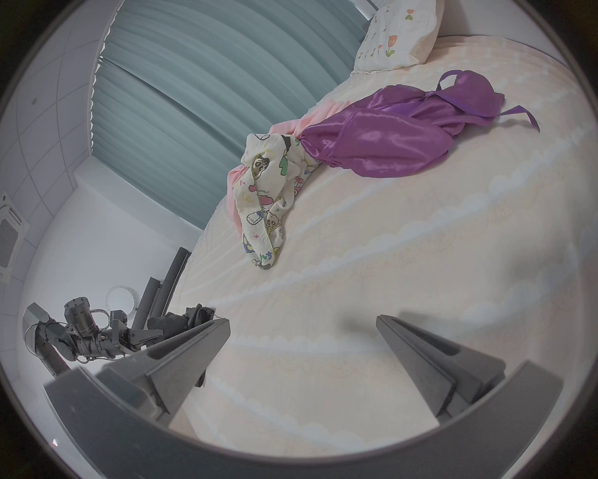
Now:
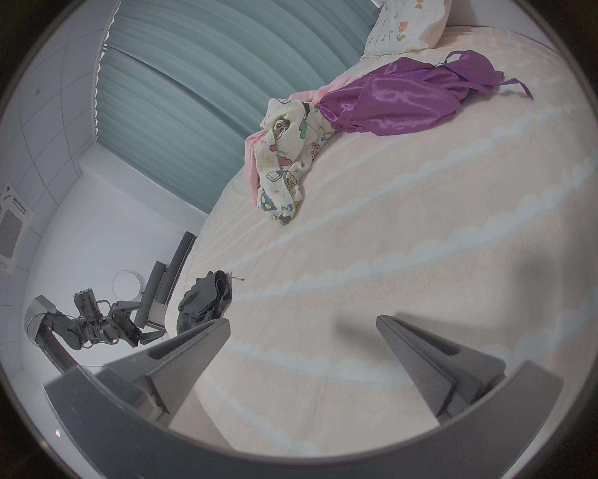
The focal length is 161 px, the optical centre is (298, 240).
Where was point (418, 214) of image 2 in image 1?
[392, 292]
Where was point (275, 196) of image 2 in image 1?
[255, 243]
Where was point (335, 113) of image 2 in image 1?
[317, 148]
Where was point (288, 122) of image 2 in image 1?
[267, 160]
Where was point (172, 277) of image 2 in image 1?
[166, 294]
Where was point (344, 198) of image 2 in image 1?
[321, 255]
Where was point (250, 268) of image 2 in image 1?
[234, 311]
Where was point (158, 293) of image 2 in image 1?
[152, 309]
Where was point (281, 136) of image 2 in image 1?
[260, 175]
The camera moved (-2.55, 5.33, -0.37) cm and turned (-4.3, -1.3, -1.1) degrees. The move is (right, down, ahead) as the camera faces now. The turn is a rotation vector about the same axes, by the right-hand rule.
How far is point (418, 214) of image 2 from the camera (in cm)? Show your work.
Same point in image 1: (392, 292)
Lens distortion: too large to triangulate
Estimated depth ≈ 11.2 cm
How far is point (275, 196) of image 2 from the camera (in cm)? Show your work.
Same point in image 1: (255, 243)
Lens distortion: small
With the camera's turn undone = (255, 243) rotated by (4.3, 1.3, 1.1) degrees = (259, 230)
Disparity in y = 230 − 196 = 34 px
Pixels from centre = 230 − 240 = -10 px
Depth = (focal length × move down − pixels from centre × move ahead) / disparity = (161 × 5.33 − (-10) × (-0.37)) / 34 = (858.13 − 3.7) / 34 = 854.43 / 34 = 25.1 cm
